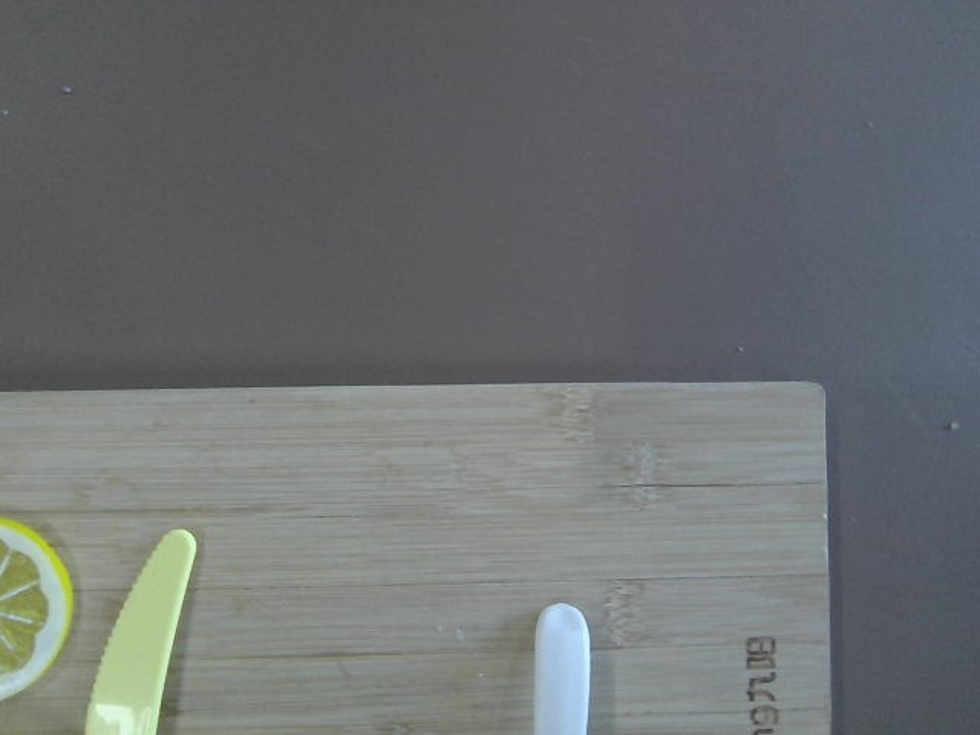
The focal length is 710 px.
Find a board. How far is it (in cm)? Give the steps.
Location: (389, 535)
Edge pixels: (65, 558), (826, 558)
Span in the image = 826 - 65 = 761 px
Actual span ≈ 24.6 cm
Depth = focal length × actual span / span in the image = 710 × 24.6 / 761 = 23.0 cm
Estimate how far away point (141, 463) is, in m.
0.227
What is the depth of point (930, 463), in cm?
25.5
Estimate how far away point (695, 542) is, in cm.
23.5
